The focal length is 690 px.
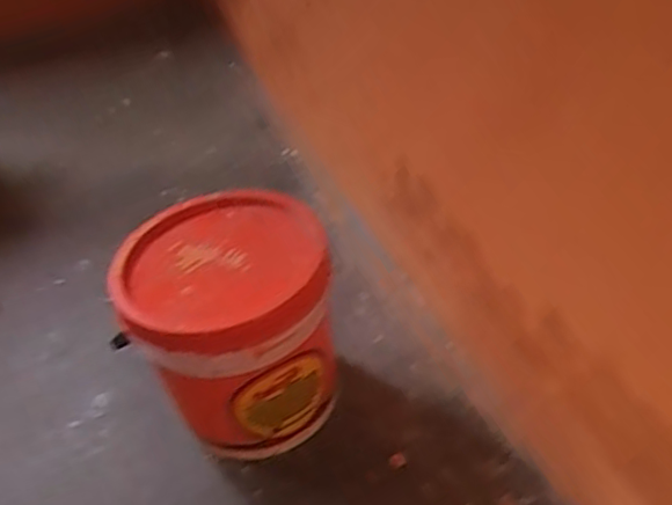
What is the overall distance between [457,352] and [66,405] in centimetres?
42.8

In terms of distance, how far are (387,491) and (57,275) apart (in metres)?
0.53

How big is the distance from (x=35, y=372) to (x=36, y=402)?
0.142 ft

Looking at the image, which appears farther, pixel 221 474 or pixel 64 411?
pixel 64 411

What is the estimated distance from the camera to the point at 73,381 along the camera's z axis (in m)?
0.78

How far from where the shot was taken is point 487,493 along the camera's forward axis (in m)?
0.61

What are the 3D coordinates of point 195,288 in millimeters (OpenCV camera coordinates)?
(-123, 32, 600)

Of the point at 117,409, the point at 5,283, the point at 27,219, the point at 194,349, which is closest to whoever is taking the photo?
the point at 194,349

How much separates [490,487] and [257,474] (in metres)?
0.22

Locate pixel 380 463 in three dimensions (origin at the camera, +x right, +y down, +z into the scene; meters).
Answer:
(0.042, 0.200, 0.649)

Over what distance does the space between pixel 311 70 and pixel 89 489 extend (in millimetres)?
638

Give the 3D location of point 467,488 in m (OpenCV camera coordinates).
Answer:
(0.119, 0.214, 0.622)

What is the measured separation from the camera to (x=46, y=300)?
900 millimetres

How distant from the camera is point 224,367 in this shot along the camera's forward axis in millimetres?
571

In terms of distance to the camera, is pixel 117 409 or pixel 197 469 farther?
pixel 117 409

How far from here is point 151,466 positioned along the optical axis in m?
0.68

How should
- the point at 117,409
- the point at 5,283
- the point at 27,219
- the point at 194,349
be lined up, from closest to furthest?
1. the point at 194,349
2. the point at 117,409
3. the point at 5,283
4. the point at 27,219

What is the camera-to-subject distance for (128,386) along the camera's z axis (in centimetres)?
75.5

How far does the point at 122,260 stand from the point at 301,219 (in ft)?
0.54

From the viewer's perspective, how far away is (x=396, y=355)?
29.25 inches

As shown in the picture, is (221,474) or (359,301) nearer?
(221,474)

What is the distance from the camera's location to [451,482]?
62.7cm

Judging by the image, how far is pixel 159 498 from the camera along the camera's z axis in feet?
2.13
